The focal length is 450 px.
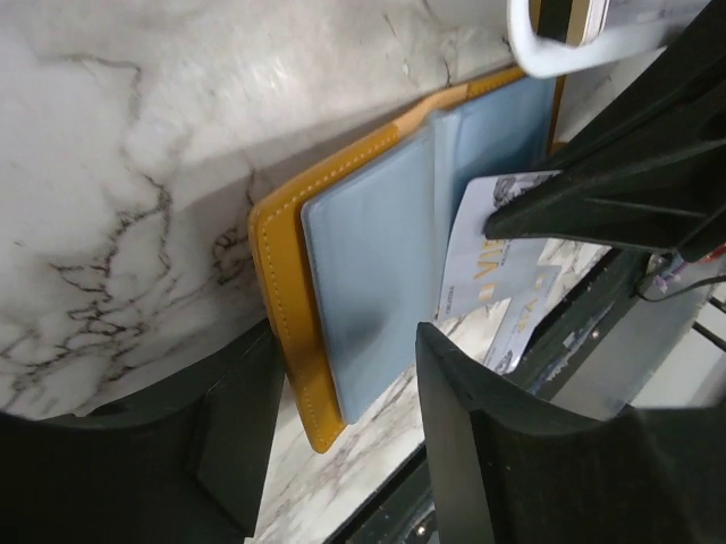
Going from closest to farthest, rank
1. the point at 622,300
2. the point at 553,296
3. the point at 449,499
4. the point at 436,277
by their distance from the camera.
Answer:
the point at 449,499, the point at 436,277, the point at 553,296, the point at 622,300

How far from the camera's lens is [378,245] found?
140 mm

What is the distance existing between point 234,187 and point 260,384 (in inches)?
2.07

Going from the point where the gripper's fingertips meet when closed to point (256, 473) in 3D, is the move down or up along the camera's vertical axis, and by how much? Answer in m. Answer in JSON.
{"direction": "down", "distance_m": 0.030}

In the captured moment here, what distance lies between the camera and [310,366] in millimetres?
142

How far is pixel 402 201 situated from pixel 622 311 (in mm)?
423

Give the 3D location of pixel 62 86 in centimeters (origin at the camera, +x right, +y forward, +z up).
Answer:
(-5.9, 8.6, 3.7)

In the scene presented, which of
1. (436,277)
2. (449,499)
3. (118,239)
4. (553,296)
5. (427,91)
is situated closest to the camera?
(449,499)

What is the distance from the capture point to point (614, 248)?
1.267 ft

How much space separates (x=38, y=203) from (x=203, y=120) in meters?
0.040

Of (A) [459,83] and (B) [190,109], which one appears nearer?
(B) [190,109]

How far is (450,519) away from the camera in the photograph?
3.33 inches

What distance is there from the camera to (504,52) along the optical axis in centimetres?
16.6

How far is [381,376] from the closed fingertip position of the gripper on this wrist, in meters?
0.034

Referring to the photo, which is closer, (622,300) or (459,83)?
(459,83)

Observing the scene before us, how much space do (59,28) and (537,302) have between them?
284mm

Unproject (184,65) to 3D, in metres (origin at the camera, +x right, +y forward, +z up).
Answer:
(-0.041, 0.098, 0.047)

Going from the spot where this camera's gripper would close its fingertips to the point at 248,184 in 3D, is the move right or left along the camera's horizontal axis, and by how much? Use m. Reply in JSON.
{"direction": "left", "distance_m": 0.026}

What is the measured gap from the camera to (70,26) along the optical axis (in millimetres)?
83

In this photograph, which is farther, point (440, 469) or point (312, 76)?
point (312, 76)

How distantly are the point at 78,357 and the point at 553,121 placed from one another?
0.674ft

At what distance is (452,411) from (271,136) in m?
0.084

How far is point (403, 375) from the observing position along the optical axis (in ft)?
0.743

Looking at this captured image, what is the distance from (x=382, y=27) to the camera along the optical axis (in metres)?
0.127

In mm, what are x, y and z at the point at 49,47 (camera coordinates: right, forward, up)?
(-59, 82, 43)

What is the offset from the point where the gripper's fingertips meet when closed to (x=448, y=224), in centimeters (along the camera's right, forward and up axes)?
(3.9, 2.5, 3.9)

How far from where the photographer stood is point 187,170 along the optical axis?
4.30 inches
